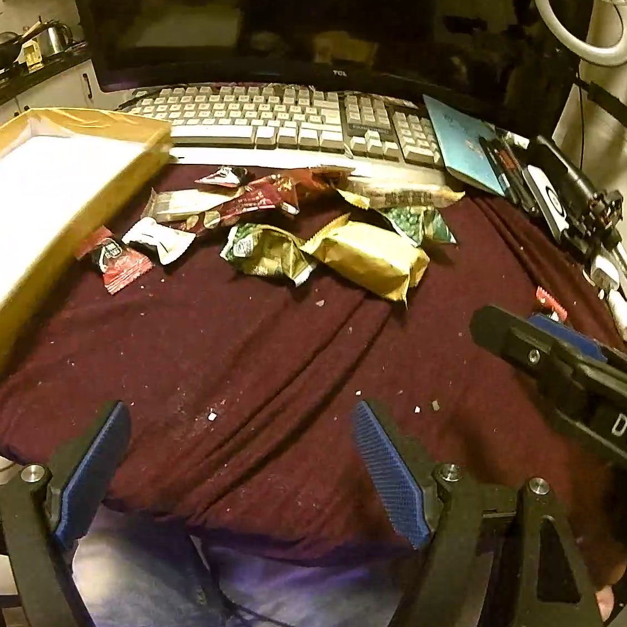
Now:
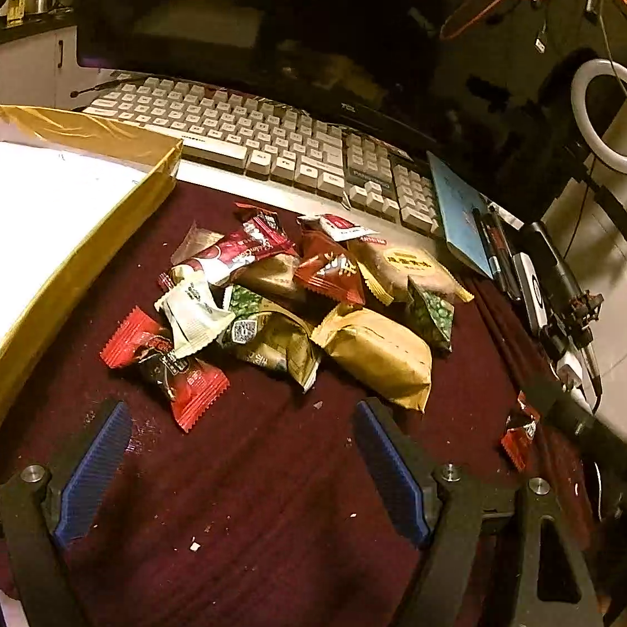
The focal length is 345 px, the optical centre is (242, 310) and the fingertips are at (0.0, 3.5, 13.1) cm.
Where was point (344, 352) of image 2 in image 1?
[333, 257]
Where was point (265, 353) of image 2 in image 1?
[265, 264]
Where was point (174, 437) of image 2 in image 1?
[187, 330]
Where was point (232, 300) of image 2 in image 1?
[233, 229]
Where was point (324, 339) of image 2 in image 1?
[314, 247]
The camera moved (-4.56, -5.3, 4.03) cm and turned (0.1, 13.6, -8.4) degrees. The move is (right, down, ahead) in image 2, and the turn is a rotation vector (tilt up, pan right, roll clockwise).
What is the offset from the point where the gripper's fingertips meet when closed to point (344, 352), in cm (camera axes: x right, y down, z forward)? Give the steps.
Same point in image 1: (333, 257)
Lens distortion: small
Without the rotation = (333, 257) rotated by (-0.1, -13.6, 8.4) degrees = (256, 267)
Disparity in x = 256 − 344 = -88 px
Pixels from centre = 256 − 242 = 14 px
Depth = (focal length × move right − pixels from centre × move ahead) / disparity = (345 × (-4.56) − 14 × 4.03) / (-88) = (-1573.2 − 56.42) / (-88) = -1629.62 / (-88) = 18.5 cm
Right of the camera = (x − centre x) × depth / focal length = (344 − 242) × 18.5 / 345 = 5.5 cm
Down from the camera = (y − centre y) × depth / focal length = (352 − 310) × 18.5 / 345 = 2.3 cm
Offset = (right, down, depth) − fingertips = (5.5, 2.3, 18.5) − (0.0, 3.5, 13.1) = (5.5, -1.2, 5.4) cm
Would the fingertips close on that exact spot? no
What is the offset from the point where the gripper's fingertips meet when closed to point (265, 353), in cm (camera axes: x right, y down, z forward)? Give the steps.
Same point in image 1: (265, 264)
Lens distortion: small
Without the rotation = (265, 264) rotated by (-0.1, -13.6, 8.4) degrees = (189, 262)
Disparity in y = 262 − 353 = -91 px
Pixels from centre = 262 − 310 = -48 px
Depth = (focal length × move down − pixels from centre × move ahead) / disparity = (345 × (-5.3) − (-48) × 4.03) / (-91) = (-1828.5 − (-193.44)) / (-91) = -1635.06 / (-91) = 18.0 cm
Right of the camera = (x − centre x) × depth / focal length = (265 − 242) × 18.0 / 345 = 1.2 cm
Down from the camera = (y − centre y) × depth / focal length = (353 − 310) × 18.0 / 345 = 2.2 cm
Offset = (right, down, depth) − fingertips = (1.2, 2.2, 18.0) − (0.0, 3.5, 13.1) = (1.2, -1.3, 4.9) cm
Would the fingertips close on that exact spot? no
